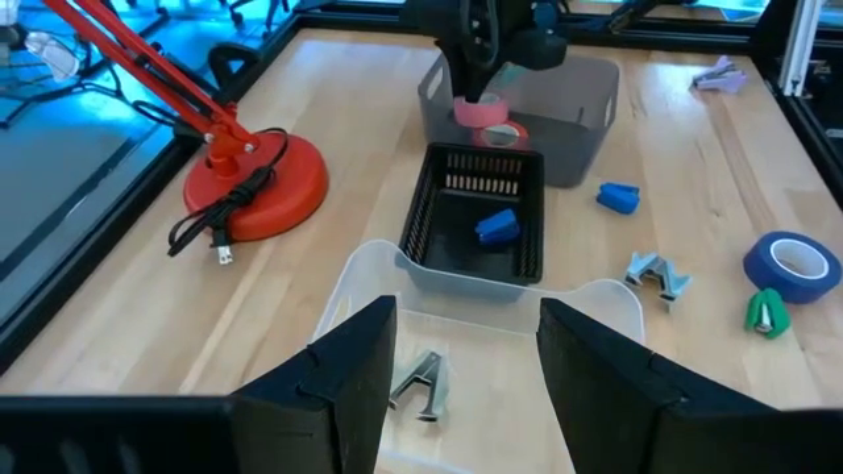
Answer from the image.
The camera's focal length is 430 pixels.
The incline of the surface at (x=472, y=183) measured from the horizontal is 76 deg.
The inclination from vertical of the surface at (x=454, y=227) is 89 deg.
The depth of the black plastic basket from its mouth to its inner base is 5.4cm.
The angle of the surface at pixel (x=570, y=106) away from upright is 16 deg.
